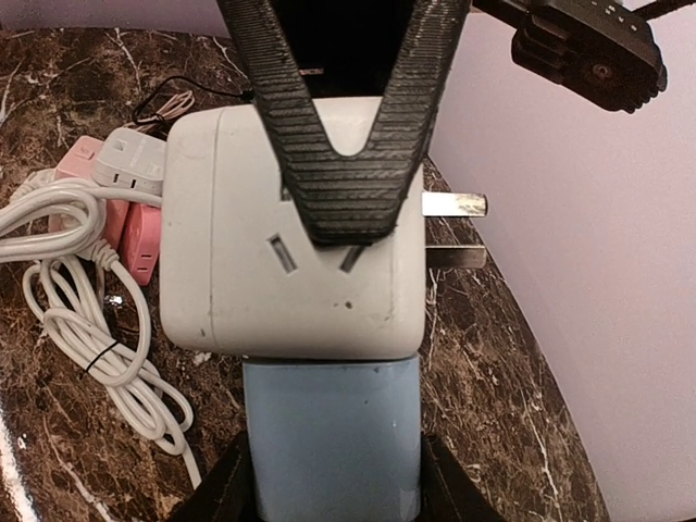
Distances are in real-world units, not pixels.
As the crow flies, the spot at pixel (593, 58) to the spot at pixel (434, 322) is 15.0 inches.
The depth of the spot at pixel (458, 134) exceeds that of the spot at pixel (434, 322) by 8.1 inches.
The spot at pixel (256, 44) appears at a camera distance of 2.6 inches.
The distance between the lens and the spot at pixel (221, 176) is 2.9 inches.
